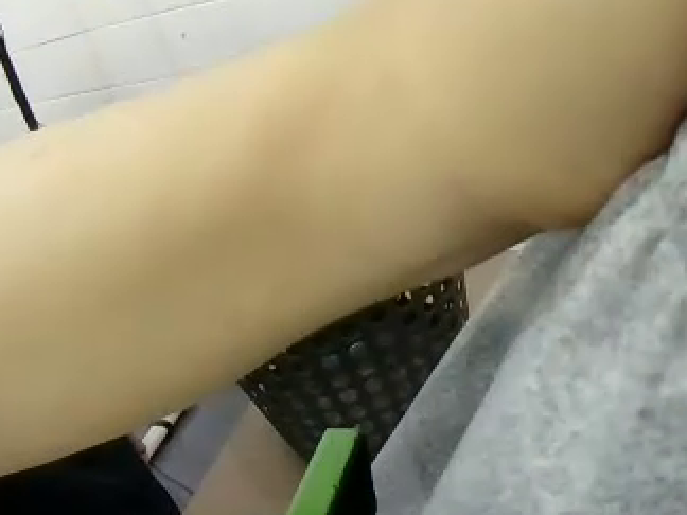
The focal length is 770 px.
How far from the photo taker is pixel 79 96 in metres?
2.25

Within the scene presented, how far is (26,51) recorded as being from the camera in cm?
224.1

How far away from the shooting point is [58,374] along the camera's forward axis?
149mm

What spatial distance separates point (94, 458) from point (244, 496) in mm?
138

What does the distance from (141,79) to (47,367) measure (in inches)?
82.54

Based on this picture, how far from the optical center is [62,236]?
5.44 inches

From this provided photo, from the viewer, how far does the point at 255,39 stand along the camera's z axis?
6.218 ft

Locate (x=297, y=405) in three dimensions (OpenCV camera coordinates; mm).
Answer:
(-37, 118, 603)

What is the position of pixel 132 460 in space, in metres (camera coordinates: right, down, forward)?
(-0.202, 0.194, 0.695)

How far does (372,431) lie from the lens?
0.62 metres

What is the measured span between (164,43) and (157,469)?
44.54 inches

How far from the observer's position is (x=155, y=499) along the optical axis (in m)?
0.71

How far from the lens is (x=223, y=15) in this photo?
1.89m

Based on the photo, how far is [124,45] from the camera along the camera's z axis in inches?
81.56

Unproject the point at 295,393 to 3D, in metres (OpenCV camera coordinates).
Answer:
(-0.038, 0.105, 0.591)

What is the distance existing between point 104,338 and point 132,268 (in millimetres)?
17
